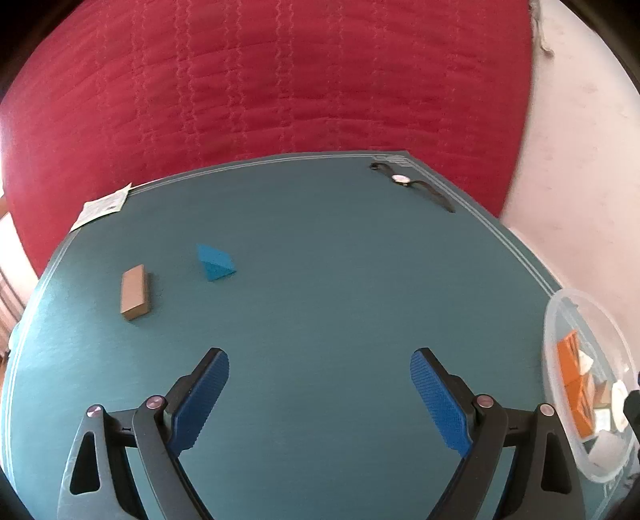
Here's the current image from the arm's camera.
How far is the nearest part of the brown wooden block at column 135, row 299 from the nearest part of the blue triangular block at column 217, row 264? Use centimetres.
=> 6.2 centimetres
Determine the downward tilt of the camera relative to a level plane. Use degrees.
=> 42°
